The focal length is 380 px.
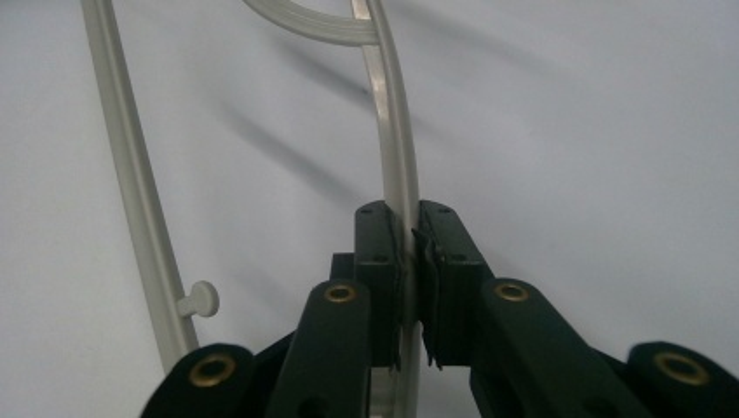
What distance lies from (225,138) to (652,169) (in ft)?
0.60

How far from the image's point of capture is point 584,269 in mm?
136

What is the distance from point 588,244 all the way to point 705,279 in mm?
39

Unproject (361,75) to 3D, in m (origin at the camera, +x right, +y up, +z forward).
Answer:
(-0.004, 0.065, 0.185)

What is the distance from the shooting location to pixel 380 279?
0.08m

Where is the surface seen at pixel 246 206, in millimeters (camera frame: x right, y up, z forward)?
(-51, 1, 157)

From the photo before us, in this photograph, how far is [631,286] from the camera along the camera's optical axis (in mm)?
132

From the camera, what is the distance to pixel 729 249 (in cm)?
13.5

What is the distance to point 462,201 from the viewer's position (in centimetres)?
15.1

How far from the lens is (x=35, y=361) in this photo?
13.5cm

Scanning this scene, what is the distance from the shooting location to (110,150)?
0.17 metres

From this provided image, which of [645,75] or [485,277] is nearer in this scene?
[485,277]

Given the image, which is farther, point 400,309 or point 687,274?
point 687,274

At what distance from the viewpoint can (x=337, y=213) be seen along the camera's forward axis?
0.15 metres

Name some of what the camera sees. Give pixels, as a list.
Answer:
- hanger (393, 148)

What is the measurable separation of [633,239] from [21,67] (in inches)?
12.09

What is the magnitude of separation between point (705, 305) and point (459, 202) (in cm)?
8.9

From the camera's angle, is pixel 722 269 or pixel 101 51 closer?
pixel 722 269
